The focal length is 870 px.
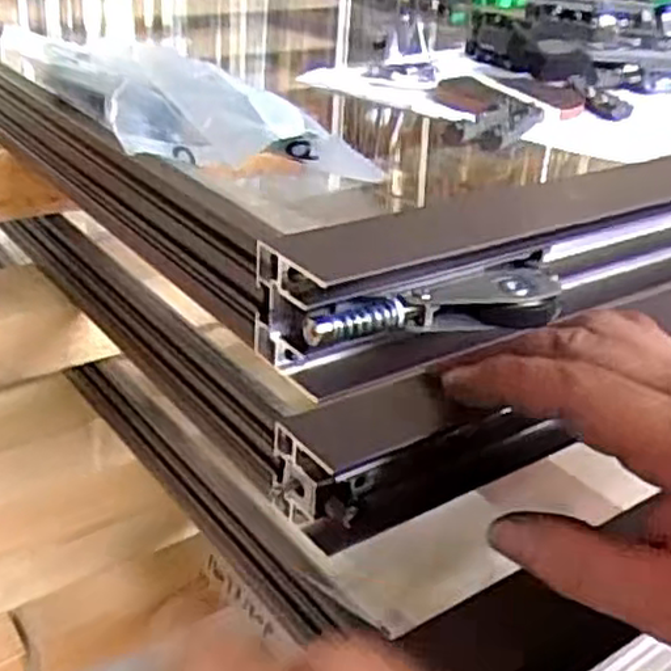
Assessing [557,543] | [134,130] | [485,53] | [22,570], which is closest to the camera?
[557,543]

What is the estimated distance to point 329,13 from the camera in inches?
63.27

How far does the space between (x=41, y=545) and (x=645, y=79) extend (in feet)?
1.513

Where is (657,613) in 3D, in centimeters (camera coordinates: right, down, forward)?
(10.2, 8.9, 27.8)

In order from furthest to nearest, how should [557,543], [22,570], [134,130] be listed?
[22,570]
[134,130]
[557,543]

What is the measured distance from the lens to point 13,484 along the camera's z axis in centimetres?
48.1

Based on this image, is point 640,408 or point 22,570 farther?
point 22,570

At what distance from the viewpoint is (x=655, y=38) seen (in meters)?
0.654

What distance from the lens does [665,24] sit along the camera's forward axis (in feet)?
2.186

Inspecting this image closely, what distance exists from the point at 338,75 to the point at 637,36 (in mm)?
268

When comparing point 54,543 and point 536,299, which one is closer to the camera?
point 536,299

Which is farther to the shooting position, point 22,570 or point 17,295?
point 22,570

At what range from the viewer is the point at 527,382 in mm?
290

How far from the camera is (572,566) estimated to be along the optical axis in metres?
0.288

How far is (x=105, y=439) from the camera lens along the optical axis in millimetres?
496

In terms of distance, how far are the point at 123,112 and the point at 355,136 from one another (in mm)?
251

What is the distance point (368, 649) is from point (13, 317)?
297mm

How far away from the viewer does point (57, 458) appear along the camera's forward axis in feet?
1.610

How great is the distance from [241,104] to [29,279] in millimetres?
215

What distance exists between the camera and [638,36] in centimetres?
64.7

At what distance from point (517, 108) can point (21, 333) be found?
0.278 meters

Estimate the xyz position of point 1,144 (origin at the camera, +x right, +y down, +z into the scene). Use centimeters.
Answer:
(-16.9, -9.7, 44.0)

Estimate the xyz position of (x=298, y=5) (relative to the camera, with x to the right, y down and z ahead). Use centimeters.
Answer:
(-7.1, -62.4, 165.8)
